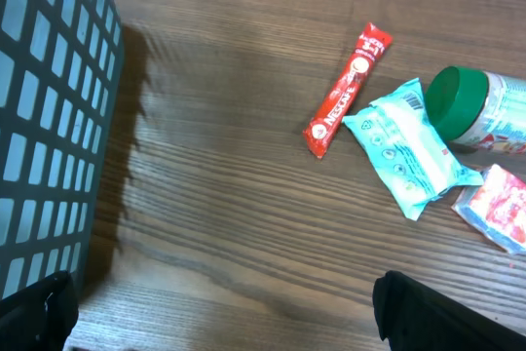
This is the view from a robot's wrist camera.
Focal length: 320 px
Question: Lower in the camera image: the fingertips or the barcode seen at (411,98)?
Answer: the fingertips

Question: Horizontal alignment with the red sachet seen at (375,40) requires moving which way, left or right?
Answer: right

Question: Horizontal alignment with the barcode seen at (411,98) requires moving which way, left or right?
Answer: right

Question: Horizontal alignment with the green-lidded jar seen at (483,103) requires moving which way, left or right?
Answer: right

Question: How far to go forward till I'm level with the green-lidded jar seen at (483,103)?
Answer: roughly 19.5 cm

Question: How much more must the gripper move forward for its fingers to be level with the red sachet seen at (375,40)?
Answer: roughly 29.3 cm

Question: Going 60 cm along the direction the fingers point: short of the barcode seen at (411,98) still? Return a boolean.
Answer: false

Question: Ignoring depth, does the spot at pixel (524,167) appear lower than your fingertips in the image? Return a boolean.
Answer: false

